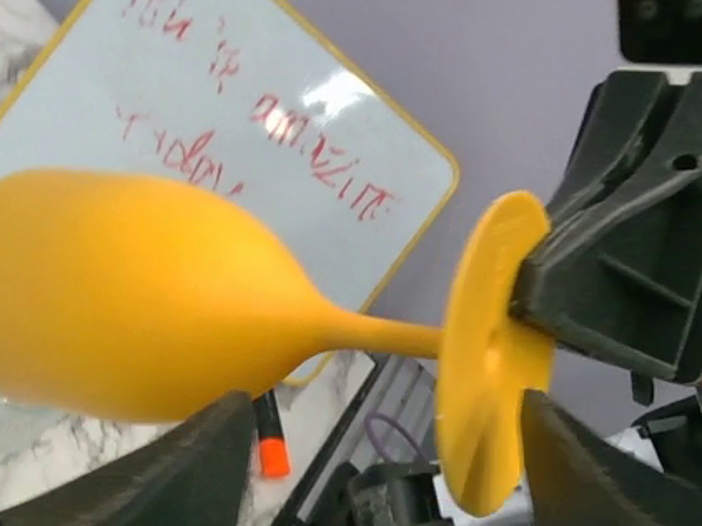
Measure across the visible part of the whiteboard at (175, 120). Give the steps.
Real size: about 34.8 cm
Edges: (59, 32), (386, 280)
Size in pixels = sqrt((386 - 59)^2 + (280 - 32)^2) = 410 px
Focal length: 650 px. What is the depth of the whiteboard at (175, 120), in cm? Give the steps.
Distance from the camera = focal length * real size / size in pixels = 650 * 34.8 / 410 = 55.2 cm
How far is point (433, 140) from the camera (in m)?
0.641
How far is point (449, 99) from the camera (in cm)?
66.9
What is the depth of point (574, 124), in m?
0.643
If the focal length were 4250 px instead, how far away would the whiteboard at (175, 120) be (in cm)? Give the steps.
Distance from the camera = focal length * real size / size in pixels = 4250 * 34.8 / 410 = 360.7 cm
